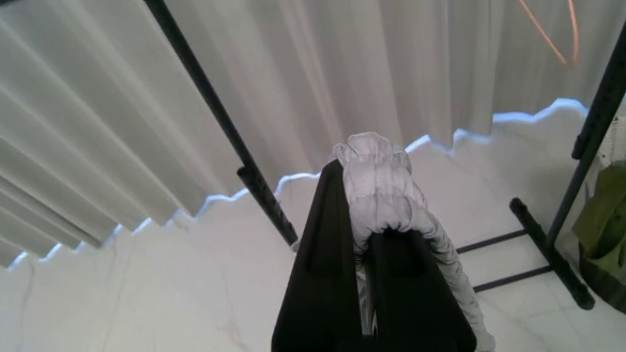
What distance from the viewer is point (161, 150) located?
1.45 metres

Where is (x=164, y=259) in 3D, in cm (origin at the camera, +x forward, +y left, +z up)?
(156.8, 66.7, -37.6)

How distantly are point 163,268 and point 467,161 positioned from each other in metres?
1.40

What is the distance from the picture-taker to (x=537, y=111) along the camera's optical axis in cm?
146.4

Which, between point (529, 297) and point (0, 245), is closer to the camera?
point (529, 297)

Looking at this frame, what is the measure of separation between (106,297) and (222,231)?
22.31 inches

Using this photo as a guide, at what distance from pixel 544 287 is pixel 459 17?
909 millimetres

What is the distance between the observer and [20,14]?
1010 mm

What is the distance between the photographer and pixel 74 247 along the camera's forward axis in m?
1.75

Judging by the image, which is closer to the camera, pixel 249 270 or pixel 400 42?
pixel 400 42

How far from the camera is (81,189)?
4.951 ft

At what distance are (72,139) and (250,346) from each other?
1018 mm

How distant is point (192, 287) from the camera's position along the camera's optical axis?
1431 millimetres

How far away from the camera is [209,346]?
1250 millimetres

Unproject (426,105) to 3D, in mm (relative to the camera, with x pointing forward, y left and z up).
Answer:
(1412, -469, 291)

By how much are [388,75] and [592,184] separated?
0.73m

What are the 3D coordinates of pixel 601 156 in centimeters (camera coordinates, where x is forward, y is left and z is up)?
(79.3, -68.3, 4.6)

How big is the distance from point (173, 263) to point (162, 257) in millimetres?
83

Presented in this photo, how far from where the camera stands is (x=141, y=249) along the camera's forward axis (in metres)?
1.64

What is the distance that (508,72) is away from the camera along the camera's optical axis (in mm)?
1315

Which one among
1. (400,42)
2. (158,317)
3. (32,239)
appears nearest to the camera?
(400,42)

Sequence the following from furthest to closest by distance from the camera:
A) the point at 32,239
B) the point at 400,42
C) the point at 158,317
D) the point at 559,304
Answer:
the point at 32,239 → the point at 158,317 → the point at 400,42 → the point at 559,304

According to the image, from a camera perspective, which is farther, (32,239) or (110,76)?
(32,239)
